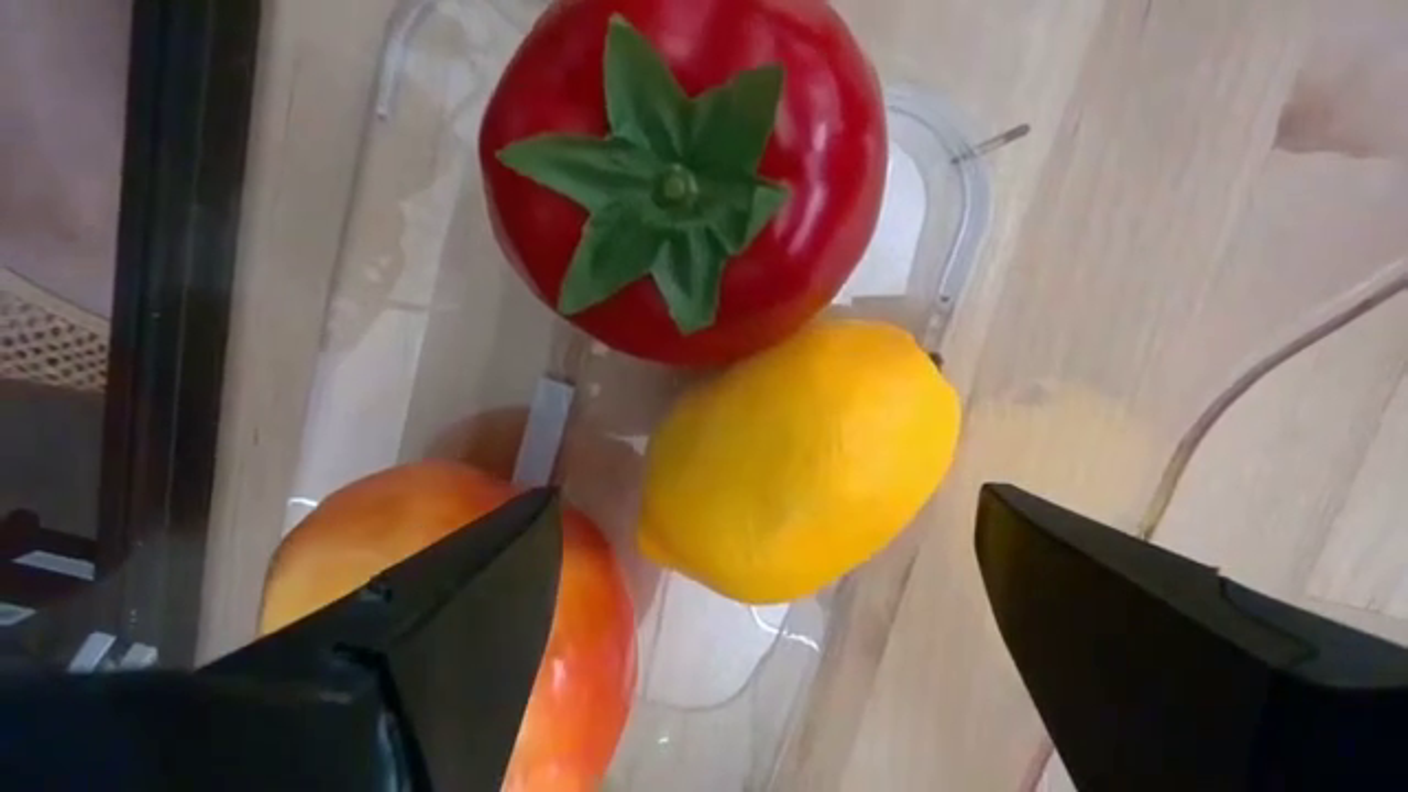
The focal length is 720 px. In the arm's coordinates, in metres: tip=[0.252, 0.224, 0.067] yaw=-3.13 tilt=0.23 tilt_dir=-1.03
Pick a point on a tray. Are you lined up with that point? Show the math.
Tray: pixel (951, 185)
Going straight down, the gripper lands at: (777, 479)
Gap right in the picture ≈ 0.039 m
Gap up in the picture ≈ 0.058 m
Picture right, in the arm's axes = (cos(yaw), sin(yaw)) = (cos(-3.13), sin(-3.13)) = (-1.000, -0.012)
Picture up, in the arm's axes = (-sin(yaw), cos(yaw)) = (0.012, -1.000)
Move = gap right × picture right + gap up × picture up = 0.039 × (-1.000, -0.012) + 0.058 × (0.012, -1.000) = (-0.038, -0.058) m
Target = tip + move = (0.252, 0.224) + (-0.038, -0.058) = (0.214, 0.166) m
Length of the move = √((-0.038)² + (-0.058)²) = 0.069 m
Lined up (within 0.02 m)? 0.069 ≥ 0.02, so no
